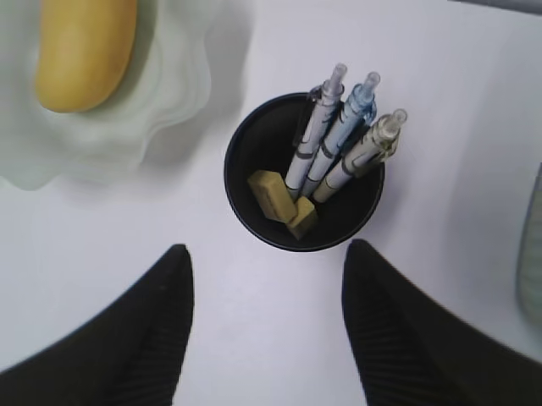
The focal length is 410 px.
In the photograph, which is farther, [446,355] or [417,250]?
[417,250]

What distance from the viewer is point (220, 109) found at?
1.062ft

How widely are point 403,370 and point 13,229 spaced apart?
14.06 inches

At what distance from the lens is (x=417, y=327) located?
3.01 inches

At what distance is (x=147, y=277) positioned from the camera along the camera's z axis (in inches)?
3.82

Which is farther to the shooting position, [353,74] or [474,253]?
[353,74]

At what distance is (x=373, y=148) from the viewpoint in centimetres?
19.5

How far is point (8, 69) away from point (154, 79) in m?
0.12

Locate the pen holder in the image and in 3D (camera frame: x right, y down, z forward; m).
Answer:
(245,152), at (-0.016, -0.020, 0.240)

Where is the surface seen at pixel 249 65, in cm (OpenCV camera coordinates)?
(-1.8, -9.5, 32.4)

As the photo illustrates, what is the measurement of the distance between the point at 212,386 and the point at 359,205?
0.588ft

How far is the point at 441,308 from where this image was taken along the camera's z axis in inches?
3.34

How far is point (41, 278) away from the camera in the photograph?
0.34 metres

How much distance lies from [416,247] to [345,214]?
7.4cm

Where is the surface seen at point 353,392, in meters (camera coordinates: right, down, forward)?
(0.055, 0.140, 0.286)

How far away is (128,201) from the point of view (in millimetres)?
330

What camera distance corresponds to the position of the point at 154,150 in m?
0.33

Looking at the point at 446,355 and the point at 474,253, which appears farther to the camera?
the point at 474,253
